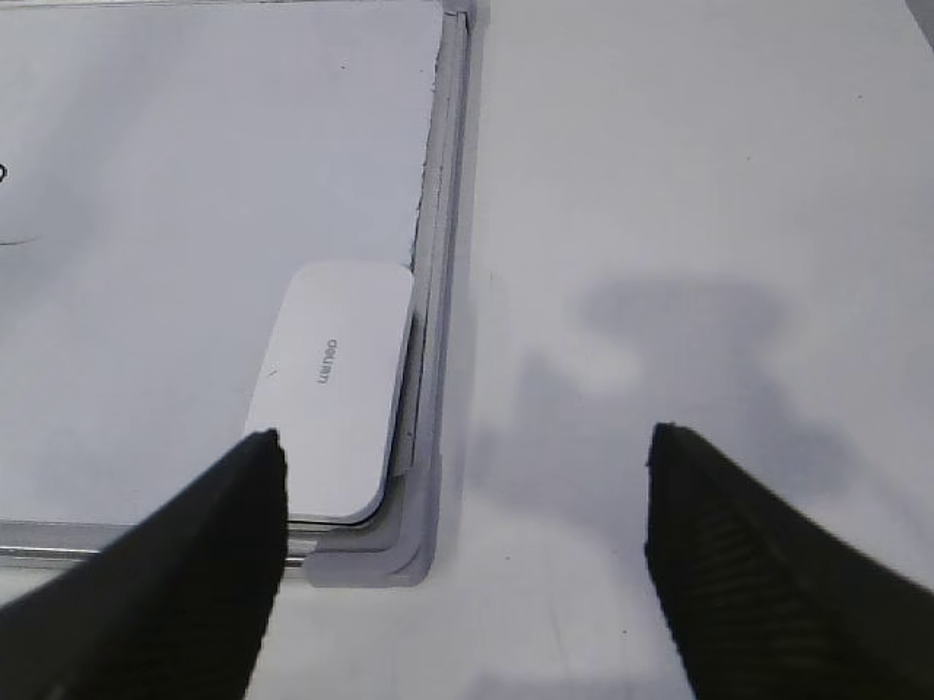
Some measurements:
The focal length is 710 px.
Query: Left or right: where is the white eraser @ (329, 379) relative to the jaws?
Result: left
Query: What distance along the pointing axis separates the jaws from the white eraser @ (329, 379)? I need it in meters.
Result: 0.180
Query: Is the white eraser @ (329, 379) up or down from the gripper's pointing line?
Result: down
